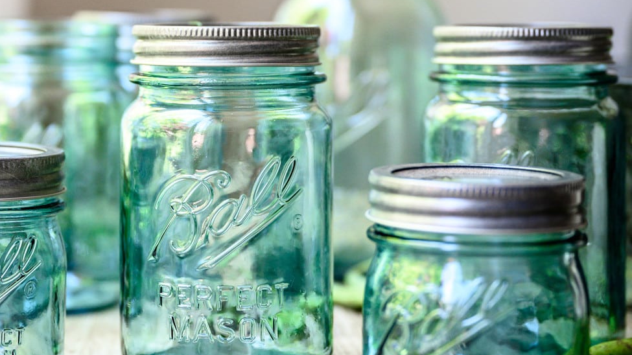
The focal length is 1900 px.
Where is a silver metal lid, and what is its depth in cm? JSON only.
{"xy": [476, 198], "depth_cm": 64.2}
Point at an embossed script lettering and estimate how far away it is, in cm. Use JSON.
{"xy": [222, 210], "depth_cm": 71.6}
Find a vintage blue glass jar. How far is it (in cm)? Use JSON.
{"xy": [226, 210], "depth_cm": 71.6}
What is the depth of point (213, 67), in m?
0.719
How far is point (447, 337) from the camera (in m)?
0.643
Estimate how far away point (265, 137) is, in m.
0.724
